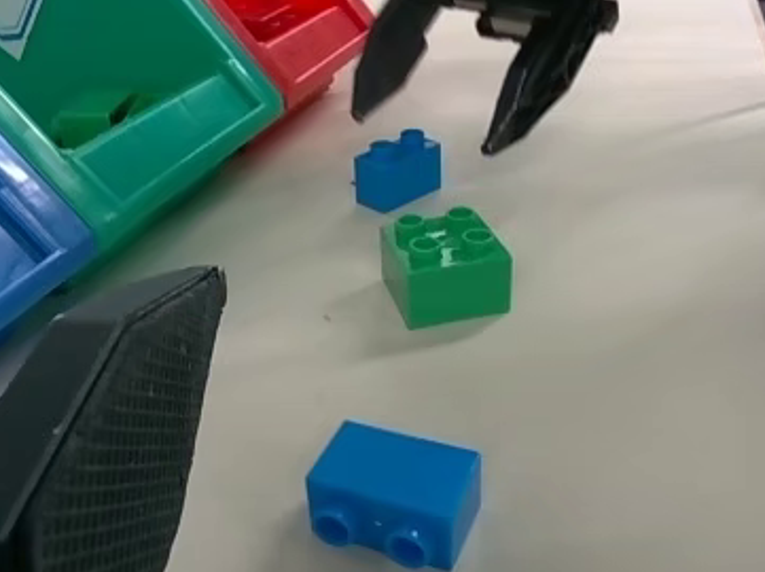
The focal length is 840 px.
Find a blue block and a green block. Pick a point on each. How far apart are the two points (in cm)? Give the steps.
Blue block: at (399, 494), depth ≈ 16.5 cm
Green block: at (446, 267), depth ≈ 23.9 cm
Gap across the image ≈ 4.4 cm
Depth gap = 23.9 − 16.5 = 7.4 cm
Total distance = √(gap across the image² + depth gap²) = √(4.4² + 7.4²) = 8.6 cm
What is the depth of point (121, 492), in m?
0.070
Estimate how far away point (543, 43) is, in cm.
30.9
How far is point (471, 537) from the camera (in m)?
0.174
